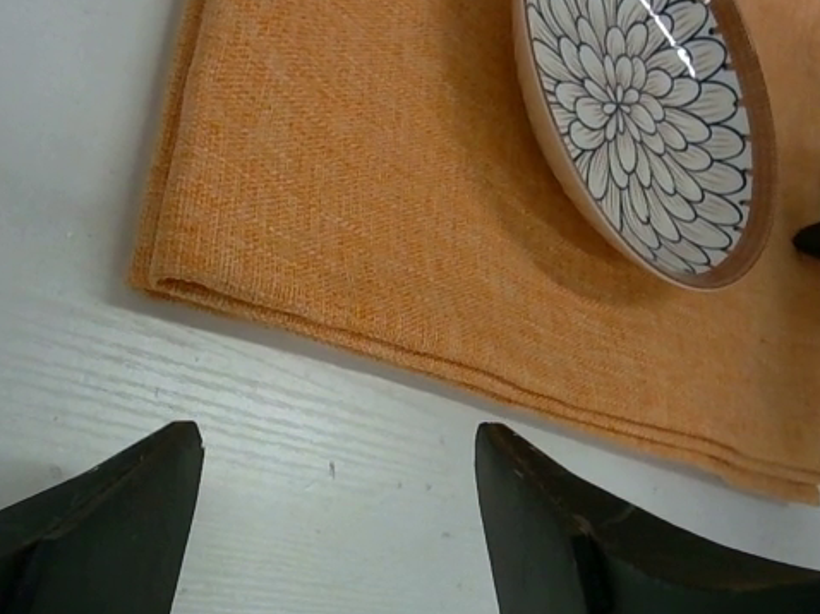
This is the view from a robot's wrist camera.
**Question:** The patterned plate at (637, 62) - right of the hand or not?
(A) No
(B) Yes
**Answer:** B

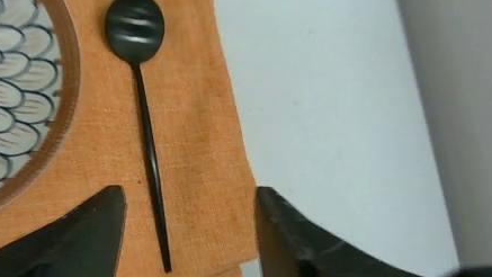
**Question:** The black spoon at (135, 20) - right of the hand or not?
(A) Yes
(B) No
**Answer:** B

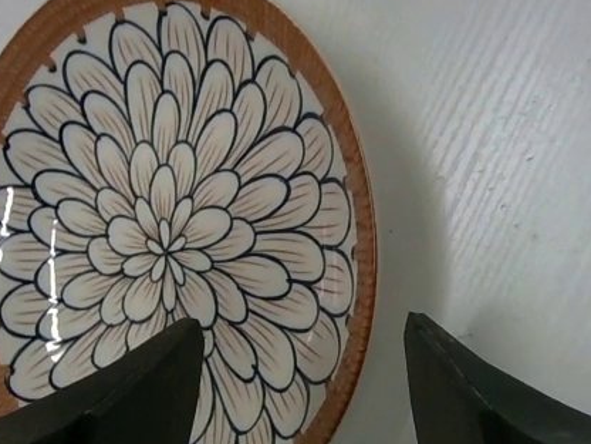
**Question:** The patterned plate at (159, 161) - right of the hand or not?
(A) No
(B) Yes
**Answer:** A

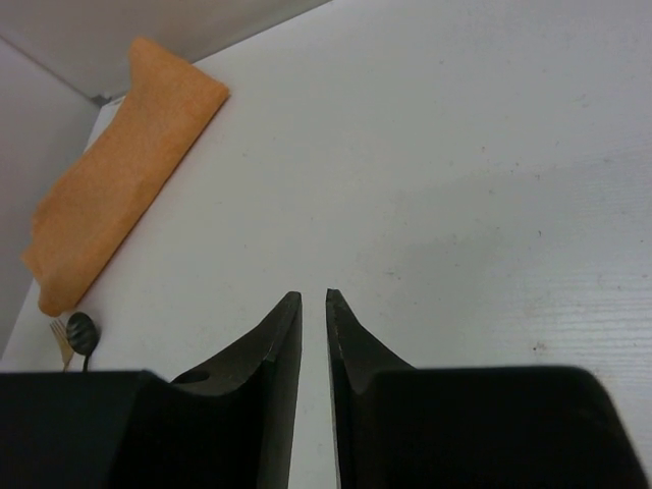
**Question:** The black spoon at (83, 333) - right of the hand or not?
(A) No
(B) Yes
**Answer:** A

